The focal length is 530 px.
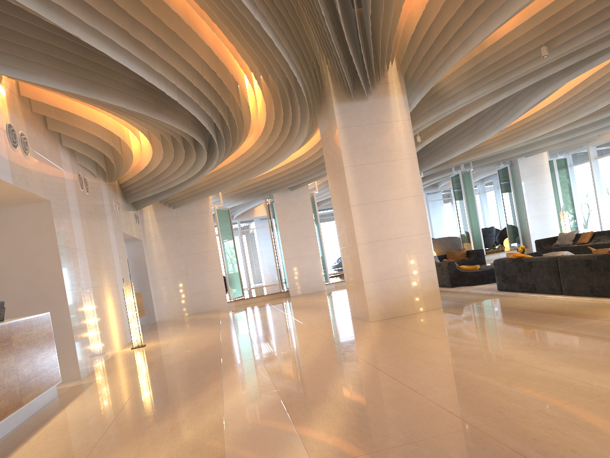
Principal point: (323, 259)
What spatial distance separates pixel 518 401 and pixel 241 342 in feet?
19.1

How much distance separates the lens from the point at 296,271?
1788 cm

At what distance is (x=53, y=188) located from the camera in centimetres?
785

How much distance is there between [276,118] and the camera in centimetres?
1066

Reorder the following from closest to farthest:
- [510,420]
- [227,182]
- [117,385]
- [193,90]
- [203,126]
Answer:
[510,420] → [117,385] → [193,90] → [203,126] → [227,182]

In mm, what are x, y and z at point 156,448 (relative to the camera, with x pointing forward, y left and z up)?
(3831, 1206, -1366)

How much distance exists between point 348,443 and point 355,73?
664cm

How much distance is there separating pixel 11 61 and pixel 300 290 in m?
13.1

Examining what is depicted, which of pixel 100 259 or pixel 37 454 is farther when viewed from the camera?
pixel 100 259

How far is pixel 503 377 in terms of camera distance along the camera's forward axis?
413 centimetres

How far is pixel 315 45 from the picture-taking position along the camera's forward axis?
297 inches

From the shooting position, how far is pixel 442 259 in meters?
15.9

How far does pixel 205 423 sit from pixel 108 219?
8.57 metres

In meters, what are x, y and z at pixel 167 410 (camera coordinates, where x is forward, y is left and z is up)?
(4.90, 1.45, -1.40)

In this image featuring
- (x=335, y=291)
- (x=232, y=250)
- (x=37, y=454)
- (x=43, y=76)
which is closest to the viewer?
(x=37, y=454)

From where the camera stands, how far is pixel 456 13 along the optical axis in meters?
6.54

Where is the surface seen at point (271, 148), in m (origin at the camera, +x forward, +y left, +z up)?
(12.13, 1.19, 2.54)

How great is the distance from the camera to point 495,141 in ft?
53.6

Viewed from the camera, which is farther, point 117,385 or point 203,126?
point 203,126

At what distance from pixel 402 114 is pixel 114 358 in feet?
21.3

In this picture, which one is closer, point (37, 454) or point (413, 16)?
point (37, 454)

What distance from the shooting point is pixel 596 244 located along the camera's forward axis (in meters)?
13.0

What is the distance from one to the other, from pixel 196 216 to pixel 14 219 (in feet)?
33.2
